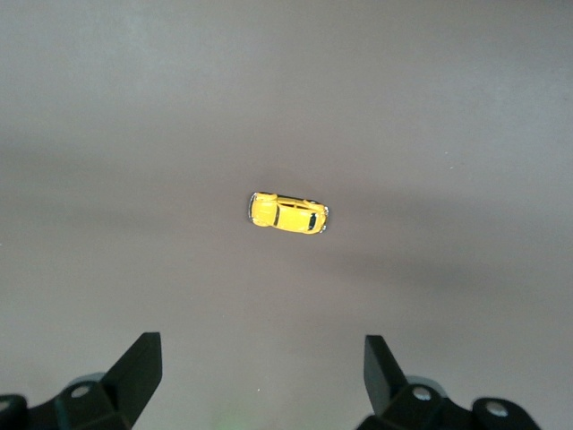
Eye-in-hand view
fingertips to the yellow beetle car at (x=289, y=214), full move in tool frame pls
Right 1.5 centimeters; up 2.6 centimeters; forward 31.1 centimeters.
